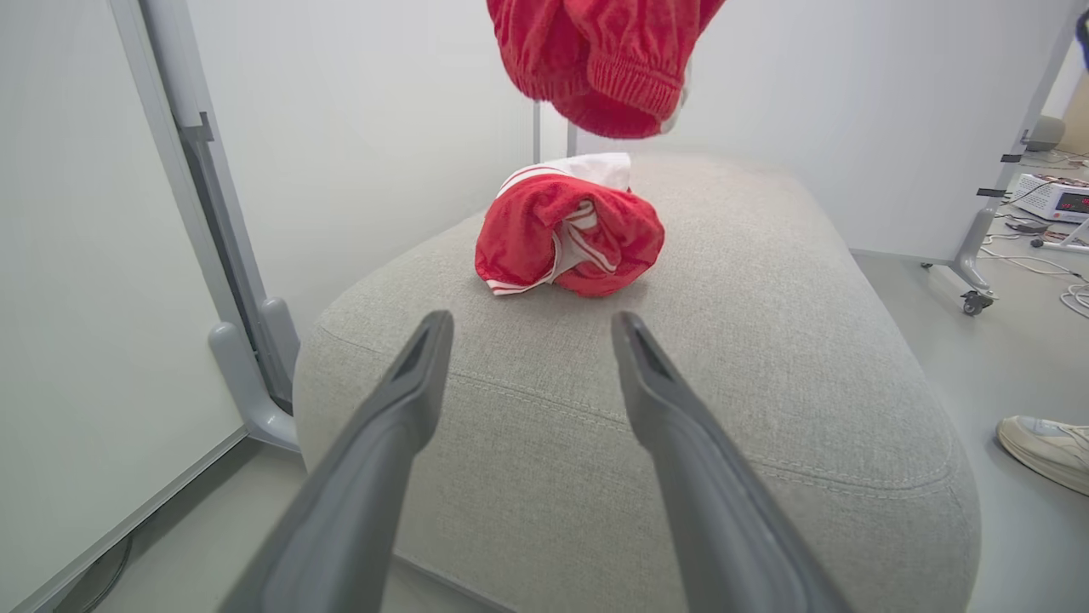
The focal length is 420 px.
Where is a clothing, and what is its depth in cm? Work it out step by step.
Pixel: (573, 232)
Endpoints: (483, 224), (660, 224)
Size in pixels = 660 - 483 = 177 px
Physical size: about 14.2 cm
Distance = focal length * physical size / size in pixels = 420 * 14.2 / 177 = 33.7 cm
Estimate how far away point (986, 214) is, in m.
1.03
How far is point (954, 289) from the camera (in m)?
1.12
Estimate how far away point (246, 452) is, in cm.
65.0
